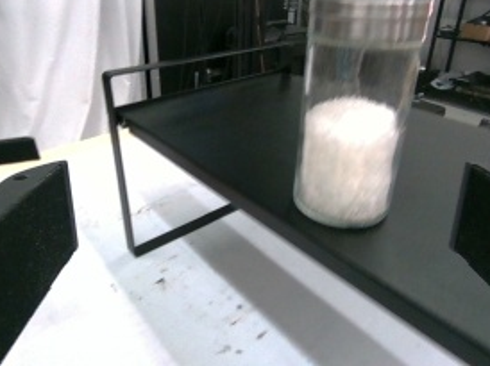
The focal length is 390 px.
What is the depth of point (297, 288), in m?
0.34
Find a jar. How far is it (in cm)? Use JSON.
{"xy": [367, 27], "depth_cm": 14.3}
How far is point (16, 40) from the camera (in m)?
1.56
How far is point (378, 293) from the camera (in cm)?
15.3
